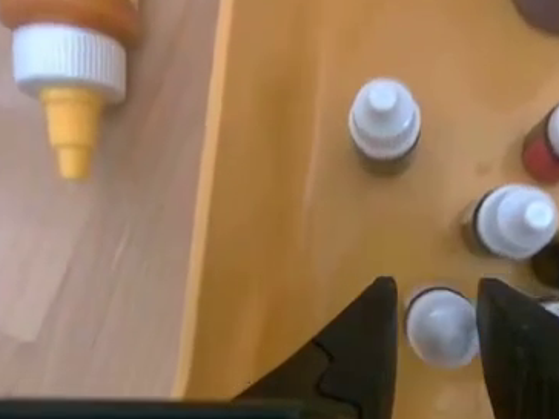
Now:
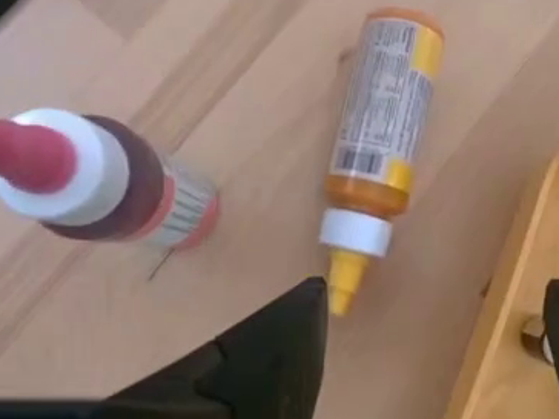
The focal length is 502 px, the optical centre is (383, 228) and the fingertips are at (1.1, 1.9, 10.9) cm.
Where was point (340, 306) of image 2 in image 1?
[71, 167]
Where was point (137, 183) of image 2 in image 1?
out of view
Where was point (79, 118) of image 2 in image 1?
out of view
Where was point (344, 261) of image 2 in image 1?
[59, 103]
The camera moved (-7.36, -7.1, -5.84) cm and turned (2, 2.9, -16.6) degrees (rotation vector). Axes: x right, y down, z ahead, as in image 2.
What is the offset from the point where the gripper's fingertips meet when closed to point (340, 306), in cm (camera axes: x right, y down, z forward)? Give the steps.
Same point in image 1: (71, 167)
Lens distortion: small
Corrected for the turn = (71, 167) rotated by (-2, -2.9, 16.6) degrees = (66, 90)
Disparity in x = 66 - 340 = -274 px
Pixels from centre = 66 - 383 = -317 px
Depth = (focal length · move right - pixels from centre · move ahead) / disparity = (502 · (-7.36) - (-317) · (-5.84)) / (-274) = (-3694.72 - 1851.28) / (-274) = -5546 / (-274) = 20.2 cm
Right of the camera = (x - centre x) · depth / focal length = (340 - 383) · 20.2 / 502 = -1.7 cm
Down from the camera = (y - centre y) · depth / focal length = (306 - 228) · 20.2 / 502 = 3.1 cm
From the fingertips = (right, down, depth) - fingertips = (-1.7, 3.1, 20.2) - (1.1, 1.9, 10.9) = (-2.8, 1.2, 9.3) cm
Between the fingers? no
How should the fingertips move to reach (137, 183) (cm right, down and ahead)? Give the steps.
Same point in image 1: out of view, so can't triangulate
Depth ≈ 13.5 cm
Right of the camera = (x - centre x) · depth / focal length = (137 - 383) · 13.5 / 502 = -6.6 cm
Down from the camera = (y - centre y) · depth / focal length = (183 - 228) · 13.5 / 502 = -1.2 cm
From the fingertips = (right, down, depth) - fingertips = (-6.6, -1.2, 13.5) - (1.1, 1.9, 10.9) = (-7.7, -3.1, 2.6) cm
Between the fingers? no
